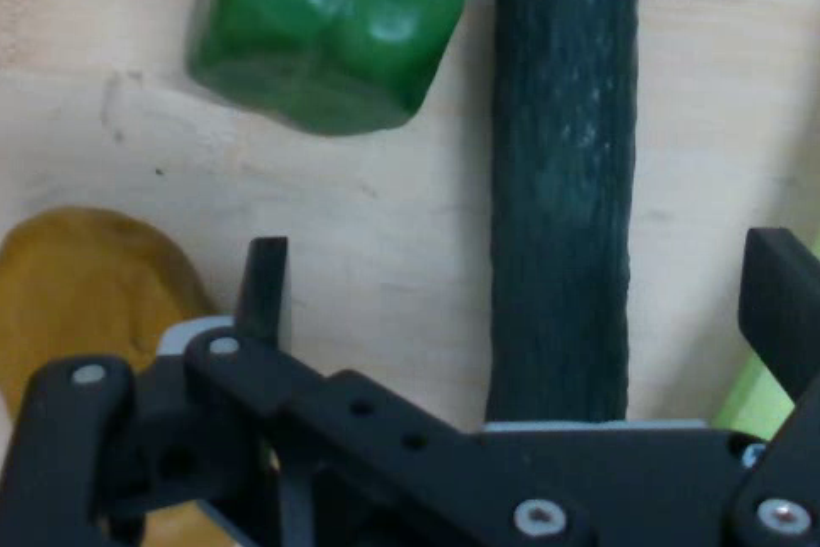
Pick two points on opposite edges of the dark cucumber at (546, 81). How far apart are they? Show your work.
Physical size: about 3.6 cm
Endpoints: (493, 81), (635, 81)
Size in the image = 635 - 493 = 142 px
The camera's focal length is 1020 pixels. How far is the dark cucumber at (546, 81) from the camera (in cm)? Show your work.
Distance = focal length * physical size / size in the image = 1020 * 3.6 / 142 = 25.9 cm
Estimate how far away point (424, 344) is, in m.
0.285
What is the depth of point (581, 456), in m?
0.112
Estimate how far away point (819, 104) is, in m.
0.297
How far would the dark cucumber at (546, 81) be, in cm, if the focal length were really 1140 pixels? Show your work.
Distance = focal length * physical size / size in the image = 1140 * 3.6 / 142 = 28.9 cm
